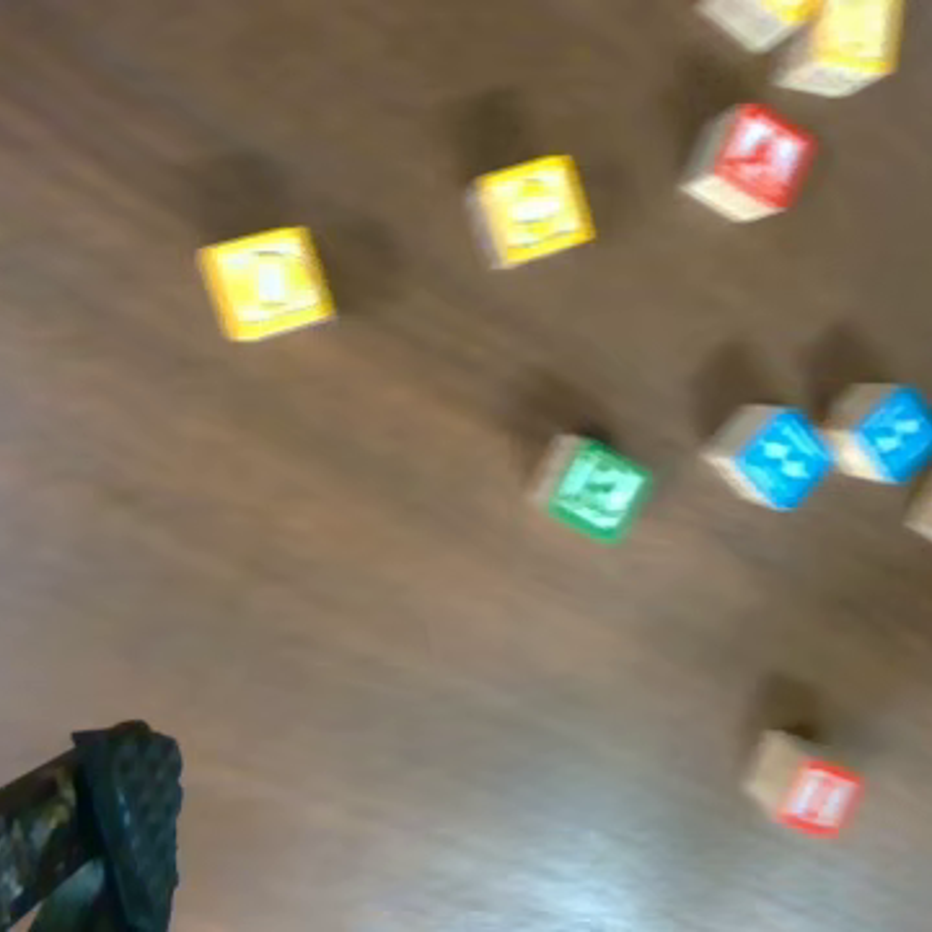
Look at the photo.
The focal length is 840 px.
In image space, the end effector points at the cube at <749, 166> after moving up.
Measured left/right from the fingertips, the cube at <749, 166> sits 6 centimetres to the right.
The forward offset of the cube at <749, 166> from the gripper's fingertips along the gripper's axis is 26 centimetres.
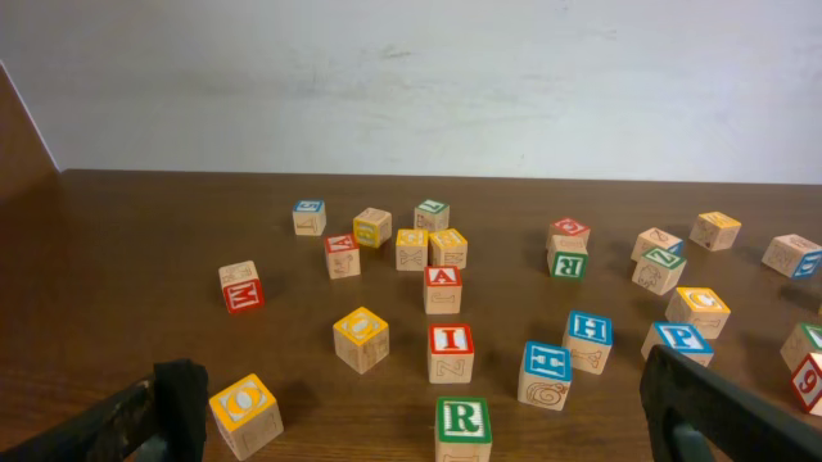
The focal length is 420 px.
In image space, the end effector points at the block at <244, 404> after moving down.
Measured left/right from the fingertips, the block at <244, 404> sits 10 centimetres to the left.
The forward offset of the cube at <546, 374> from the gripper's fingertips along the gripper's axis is 13 centimetres.
